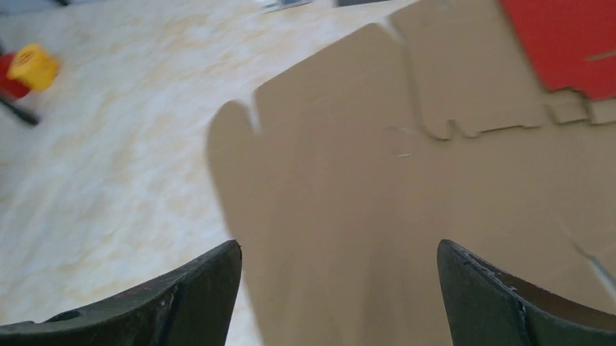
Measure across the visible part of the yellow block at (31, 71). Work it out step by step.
Physical size ≈ 5.5 cm
Edge pixels: (25, 84), (43, 50)
Apparent size = √((43 - 25)² + (84 - 50)²) = 38 px
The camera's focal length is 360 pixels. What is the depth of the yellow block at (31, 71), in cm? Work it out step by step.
Depth = focal length · physical size / apparent size = 360 · 5.5 / 38 = 52.1 cm
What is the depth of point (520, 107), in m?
0.309
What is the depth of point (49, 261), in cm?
36.9
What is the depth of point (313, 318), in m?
0.278
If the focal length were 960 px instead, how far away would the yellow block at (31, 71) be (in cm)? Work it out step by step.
Depth = focal length · physical size / apparent size = 960 · 5.5 / 38 = 138.9 cm
